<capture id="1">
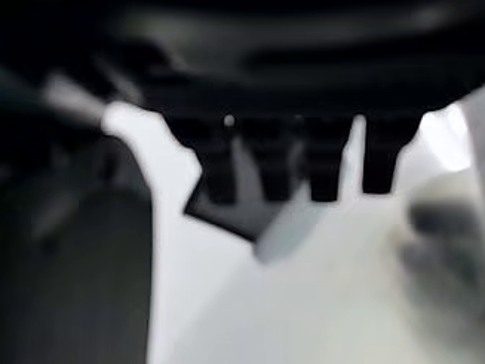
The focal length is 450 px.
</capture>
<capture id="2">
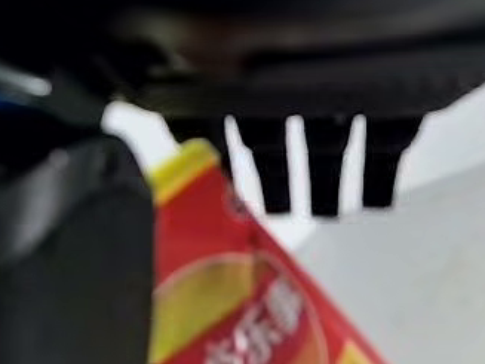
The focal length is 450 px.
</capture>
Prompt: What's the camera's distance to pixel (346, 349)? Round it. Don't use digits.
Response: Twelve centimetres

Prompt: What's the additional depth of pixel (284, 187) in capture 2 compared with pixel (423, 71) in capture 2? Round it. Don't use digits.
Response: Seven centimetres

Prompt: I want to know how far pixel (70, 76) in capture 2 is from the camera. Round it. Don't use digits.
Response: Seven centimetres

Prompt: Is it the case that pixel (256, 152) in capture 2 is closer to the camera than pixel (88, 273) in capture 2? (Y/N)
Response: N

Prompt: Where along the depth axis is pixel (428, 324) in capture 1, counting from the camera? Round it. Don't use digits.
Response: Fifteen centimetres

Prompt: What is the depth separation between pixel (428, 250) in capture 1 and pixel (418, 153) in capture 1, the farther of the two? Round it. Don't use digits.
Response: Nine centimetres

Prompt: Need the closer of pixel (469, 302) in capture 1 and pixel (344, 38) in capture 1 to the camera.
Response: Pixel (344, 38) in capture 1

